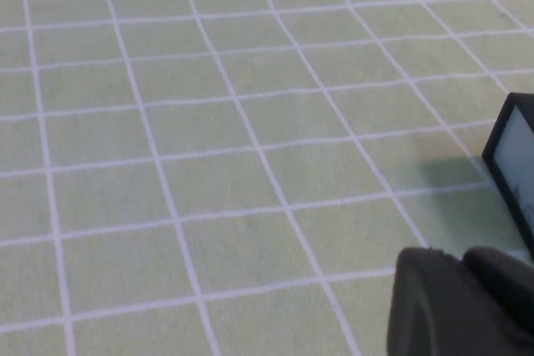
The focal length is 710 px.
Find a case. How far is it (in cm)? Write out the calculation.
Pixel: (531, 179)
Edges: (522, 94), (522, 239)
Apparent span = 239 − 94 = 145 px
Physical span ≈ 6.0 cm
Depth = focal length × physical span / apparent span = 710 × 6.0 / 145 = 29.4 cm
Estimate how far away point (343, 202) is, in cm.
29.7
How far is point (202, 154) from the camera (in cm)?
31.6
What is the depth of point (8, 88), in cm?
34.6
